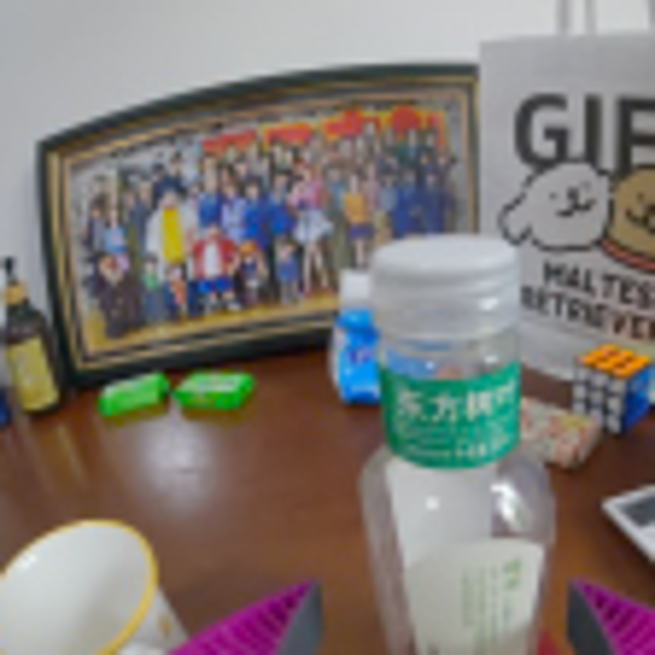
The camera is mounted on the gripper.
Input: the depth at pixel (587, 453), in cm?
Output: Estimated at 34.7 cm.
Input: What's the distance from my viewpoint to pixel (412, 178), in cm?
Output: It's roughly 61.1 cm from the lens.
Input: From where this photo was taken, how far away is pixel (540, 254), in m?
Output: About 0.462 m from the camera.
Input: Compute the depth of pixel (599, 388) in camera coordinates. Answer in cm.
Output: I'd say 37.3 cm.
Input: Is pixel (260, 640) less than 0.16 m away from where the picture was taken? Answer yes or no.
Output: yes
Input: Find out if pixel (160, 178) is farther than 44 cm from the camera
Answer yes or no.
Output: yes
